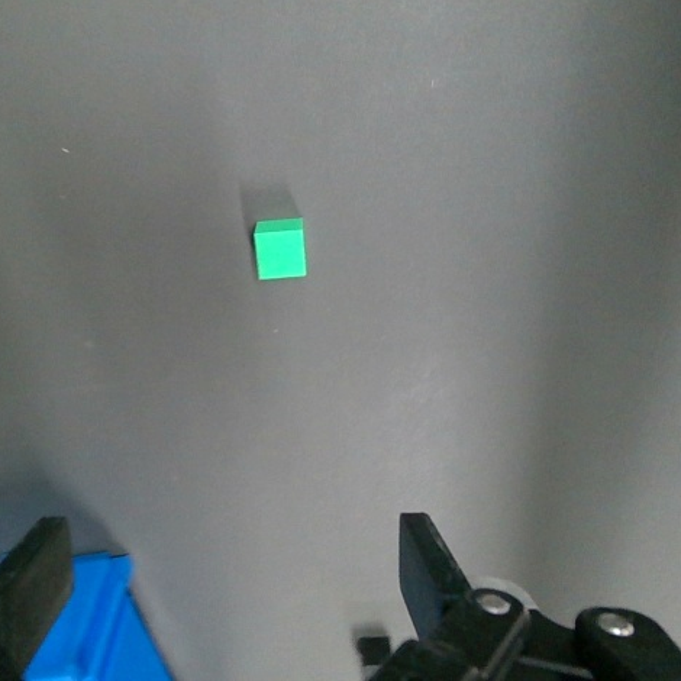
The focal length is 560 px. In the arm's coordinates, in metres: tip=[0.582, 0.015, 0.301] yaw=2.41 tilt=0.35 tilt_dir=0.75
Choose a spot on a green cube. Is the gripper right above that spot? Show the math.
Green cube: at (278, 238)
Spot straight below the gripper: (268, 267)
Error right in the picture: about 0.008 m
Error up in the picture: about 0.021 m
Picture right, in the arm's axes = (cos(yaw), sin(yaw)) = (cos(2.41), sin(2.41)) = (-0.744, 0.668)
Picture up, in the arm's axes = (-sin(yaw), cos(yaw)) = (-0.668, -0.744)
Move = error right * picture right + error up * picture up = 0.008 * (-0.744, 0.668) + 0.021 * (-0.668, -0.744) = (-0.020, -0.010) m
Goal = tip + move = (0.582, 0.015) + (-0.020, -0.010) = (0.562, 0.005) m
Length of the move = sqrt((-0.020)^2 + (-0.010)^2) = 0.022 m
Lined up (within 0.02 m)? 0.022 >= 0.02, so no
